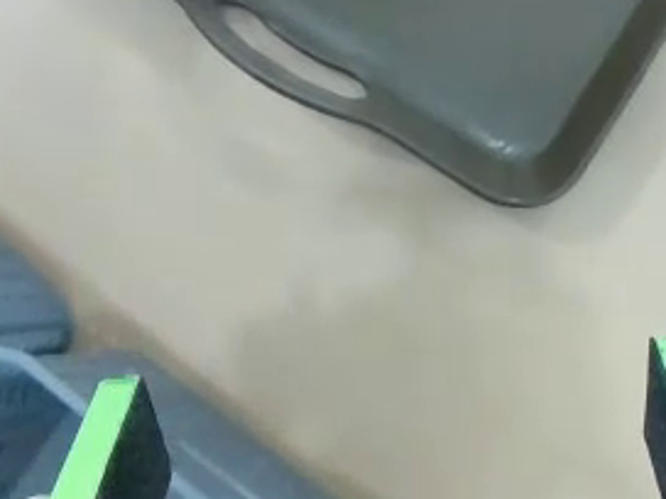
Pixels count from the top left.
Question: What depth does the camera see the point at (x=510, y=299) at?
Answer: Somewhere near 0.409 meters.

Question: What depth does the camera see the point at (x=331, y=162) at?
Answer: Somewhere near 0.421 meters.

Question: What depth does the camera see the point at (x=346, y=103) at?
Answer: Somewhere near 0.390 meters.

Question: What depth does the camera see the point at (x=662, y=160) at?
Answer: Somewhere near 0.398 meters.

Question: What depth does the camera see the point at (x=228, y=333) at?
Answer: Somewhere near 0.429 meters.

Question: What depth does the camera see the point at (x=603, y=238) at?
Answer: Somewhere near 0.403 meters.

